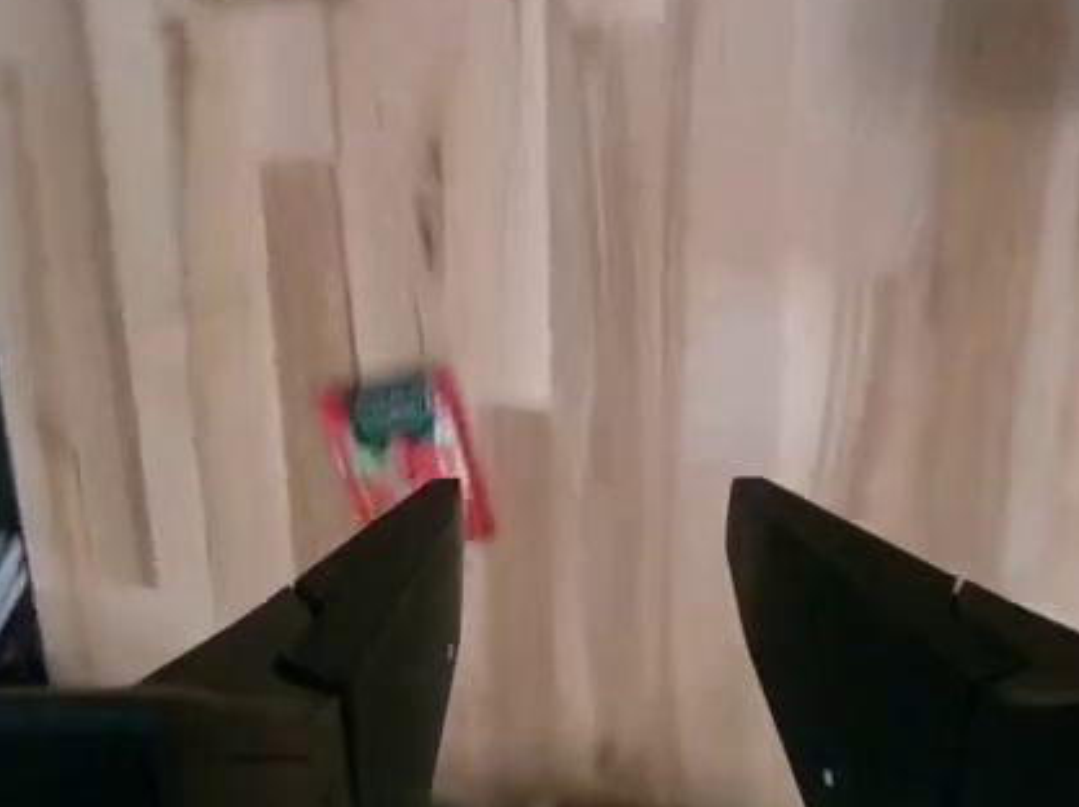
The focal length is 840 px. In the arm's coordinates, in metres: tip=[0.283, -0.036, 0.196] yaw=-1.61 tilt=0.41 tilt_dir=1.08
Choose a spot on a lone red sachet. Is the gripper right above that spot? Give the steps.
Lone red sachet: pixel (404, 448)
Spot straight below the gripper: (774, 319)
Gap right in the picture ≈ -0.149 m
Gap up in the picture ≈ -0.063 m
Picture right, in the arm's axes = (cos(yaw), sin(yaw)) = (cos(-1.61), sin(-1.61)) = (-0.039, -0.999)
Picture up, in the arm's axes = (-sin(yaw), cos(yaw)) = (0.999, -0.039)
Move = gap right · picture right + gap up · picture up = -0.149 · (-0.039, -0.999) + (-0.063) · (0.999, -0.039) = (-0.057, 0.151) m
Target = tip + move = (0.283, -0.036) + (-0.057, 0.151) = (0.226, 0.115) m
Length of the move = √((-0.057)² + 0.151²) = 0.161 m
Lined up (within 0.02 m)? 0.161 ≥ 0.02, so no
